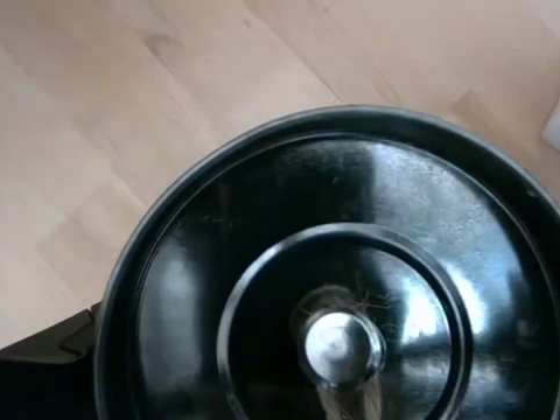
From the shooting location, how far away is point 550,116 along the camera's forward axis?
170 mm

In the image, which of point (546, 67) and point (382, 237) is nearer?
point (382, 237)

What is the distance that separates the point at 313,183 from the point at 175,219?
0.090 feet

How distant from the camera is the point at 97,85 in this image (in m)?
0.168

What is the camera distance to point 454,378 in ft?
0.235

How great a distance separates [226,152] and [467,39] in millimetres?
154

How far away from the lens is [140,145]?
166mm

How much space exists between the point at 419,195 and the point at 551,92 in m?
0.146

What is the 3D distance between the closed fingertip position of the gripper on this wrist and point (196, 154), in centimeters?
8.6

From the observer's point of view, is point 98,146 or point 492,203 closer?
point 492,203

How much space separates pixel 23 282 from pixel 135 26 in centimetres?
12.3

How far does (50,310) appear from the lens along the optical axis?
0.161 meters

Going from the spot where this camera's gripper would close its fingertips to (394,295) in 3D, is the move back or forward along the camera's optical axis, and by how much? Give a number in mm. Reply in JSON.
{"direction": "back", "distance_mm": 37}

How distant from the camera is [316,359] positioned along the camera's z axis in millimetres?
66

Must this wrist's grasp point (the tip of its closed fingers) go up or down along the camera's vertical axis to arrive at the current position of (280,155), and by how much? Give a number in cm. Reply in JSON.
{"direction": "up", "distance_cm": 3.0}

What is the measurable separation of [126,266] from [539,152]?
180 mm

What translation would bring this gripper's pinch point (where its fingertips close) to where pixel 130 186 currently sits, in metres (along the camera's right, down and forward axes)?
(-0.076, -0.030, 0.056)

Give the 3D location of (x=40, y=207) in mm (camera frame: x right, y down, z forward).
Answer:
(-104, -1, 164)

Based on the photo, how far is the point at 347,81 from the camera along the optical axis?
0.557ft

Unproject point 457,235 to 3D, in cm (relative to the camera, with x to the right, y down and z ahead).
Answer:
(3.4, 0.5, 7.2)

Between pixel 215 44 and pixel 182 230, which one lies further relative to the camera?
pixel 215 44

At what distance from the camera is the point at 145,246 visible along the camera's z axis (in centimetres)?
7.0

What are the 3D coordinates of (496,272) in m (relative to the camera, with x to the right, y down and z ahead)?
(0.041, 0.012, 0.071)

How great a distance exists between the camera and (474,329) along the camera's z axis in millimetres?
73

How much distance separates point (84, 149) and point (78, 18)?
0.199 feet
